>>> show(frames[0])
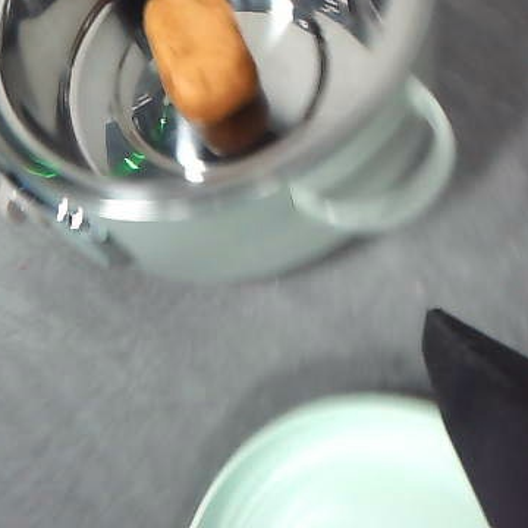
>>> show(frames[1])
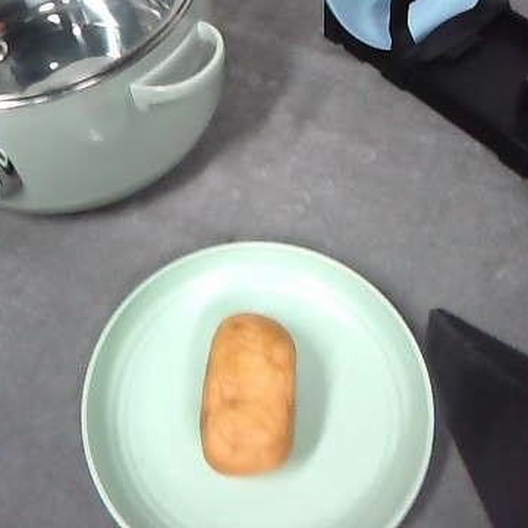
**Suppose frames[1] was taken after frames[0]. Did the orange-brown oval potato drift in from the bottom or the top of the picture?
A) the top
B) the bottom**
A) the top

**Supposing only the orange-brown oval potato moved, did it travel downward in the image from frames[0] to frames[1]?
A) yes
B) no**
A) yes

